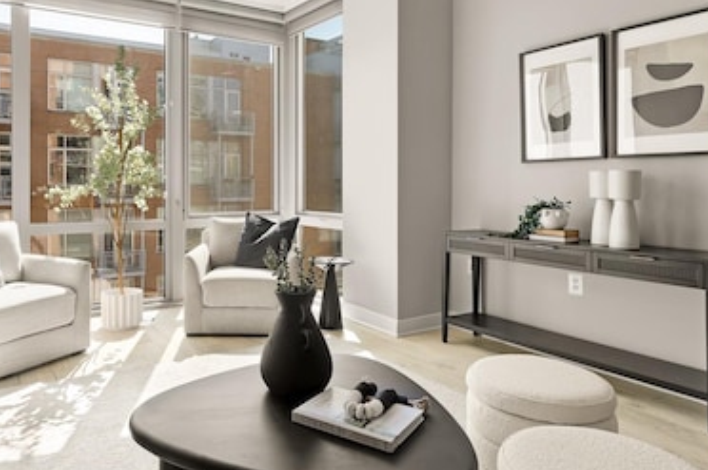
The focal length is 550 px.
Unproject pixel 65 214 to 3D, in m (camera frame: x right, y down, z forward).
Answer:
(-2.38, -0.17, 4.24)

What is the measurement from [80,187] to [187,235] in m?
1.20

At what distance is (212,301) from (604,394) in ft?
8.63

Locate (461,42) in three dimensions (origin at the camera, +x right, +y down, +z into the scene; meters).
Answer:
(0.79, -1.46, 4.19)

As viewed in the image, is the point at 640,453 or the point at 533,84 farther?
the point at 533,84

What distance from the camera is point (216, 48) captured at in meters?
4.96

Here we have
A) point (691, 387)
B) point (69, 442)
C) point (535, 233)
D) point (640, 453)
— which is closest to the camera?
point (640, 453)

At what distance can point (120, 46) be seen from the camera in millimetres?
4379

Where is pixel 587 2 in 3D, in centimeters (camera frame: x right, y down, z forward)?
(137, -141, 343)

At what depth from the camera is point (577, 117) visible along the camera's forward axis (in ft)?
11.6

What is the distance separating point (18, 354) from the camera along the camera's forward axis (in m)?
2.98

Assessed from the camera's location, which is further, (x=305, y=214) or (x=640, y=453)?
(x=305, y=214)

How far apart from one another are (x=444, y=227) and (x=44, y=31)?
3531mm

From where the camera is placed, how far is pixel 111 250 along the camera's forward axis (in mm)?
4489

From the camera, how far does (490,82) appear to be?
4.02 metres

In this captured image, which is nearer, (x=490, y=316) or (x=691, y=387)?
(x=691, y=387)

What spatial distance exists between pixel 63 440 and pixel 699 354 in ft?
10.2

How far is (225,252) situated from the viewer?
435 cm

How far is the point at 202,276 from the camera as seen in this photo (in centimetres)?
391

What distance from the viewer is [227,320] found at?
3918mm

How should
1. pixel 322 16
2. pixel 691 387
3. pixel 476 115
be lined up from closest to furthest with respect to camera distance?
1. pixel 691 387
2. pixel 476 115
3. pixel 322 16

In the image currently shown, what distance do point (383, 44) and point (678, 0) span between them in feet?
5.87

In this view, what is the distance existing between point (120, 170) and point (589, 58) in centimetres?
328
